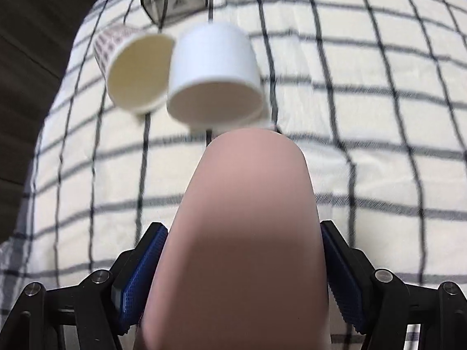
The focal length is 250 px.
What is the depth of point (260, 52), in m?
0.218
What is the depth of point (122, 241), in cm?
19.5
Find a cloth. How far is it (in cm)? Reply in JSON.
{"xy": [382, 74], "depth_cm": 18.8}
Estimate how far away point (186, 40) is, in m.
0.163
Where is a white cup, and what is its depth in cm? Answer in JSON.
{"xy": [215, 87], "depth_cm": 15.2}
